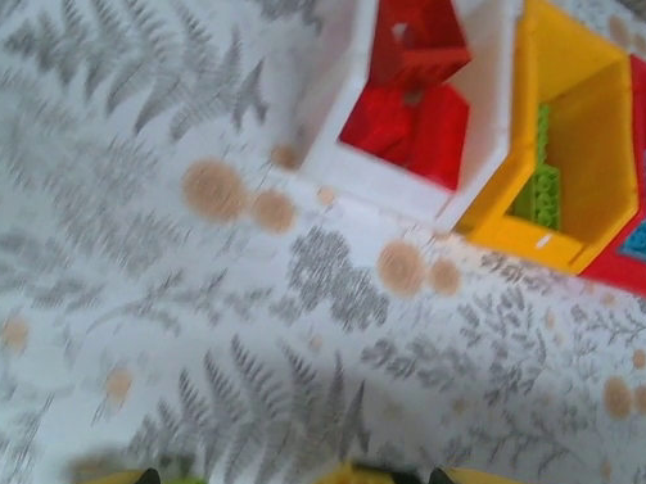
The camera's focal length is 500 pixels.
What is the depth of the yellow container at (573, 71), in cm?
38.9
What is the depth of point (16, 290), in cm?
25.7
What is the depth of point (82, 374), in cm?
26.5
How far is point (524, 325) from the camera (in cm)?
41.6
